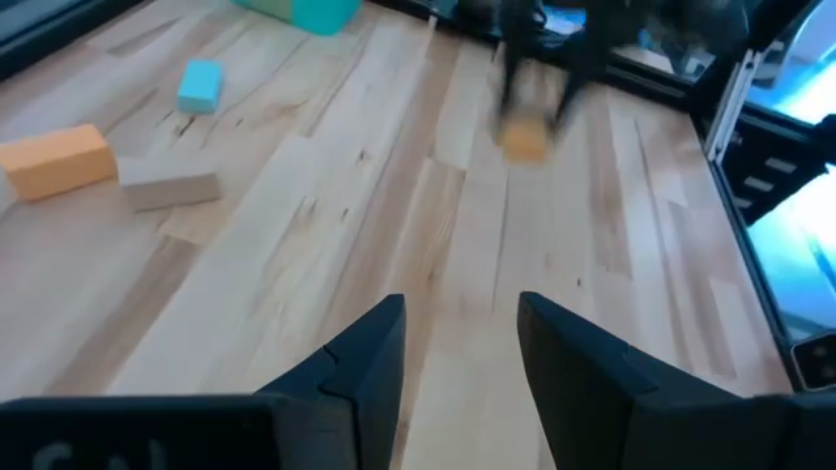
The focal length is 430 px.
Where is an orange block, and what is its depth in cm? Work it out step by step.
Position in the image: (54, 162)
Edges: (50, 133), (65, 190)
Apparent size = sqrt((65 - 50)^2 + (190 - 133)^2) = 59 px
Actual size ≈ 4.1 cm
Depth = focal length * actual size / apparent size = 430 * 4.1 / 59 = 29.9 cm
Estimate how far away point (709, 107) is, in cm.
61.8
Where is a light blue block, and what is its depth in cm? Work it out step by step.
Position in the image: (199, 93)
Edges: (181, 83), (219, 90)
Apparent size = sqrt((219 - 181)^2 + (90 - 83)^2) = 39 px
Actual size ≈ 3.4 cm
Depth = focal length * actual size / apparent size = 430 * 3.4 / 39 = 37.5 cm
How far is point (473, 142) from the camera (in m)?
0.47
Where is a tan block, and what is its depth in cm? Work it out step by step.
Position in the image: (161, 183)
Edges: (169, 159), (169, 205)
Apparent size = 205 - 159 = 46 px
Actual size ≈ 3.4 cm
Depth = focal length * actual size / apparent size = 430 * 3.4 / 46 = 31.8 cm
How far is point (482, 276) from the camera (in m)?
0.36
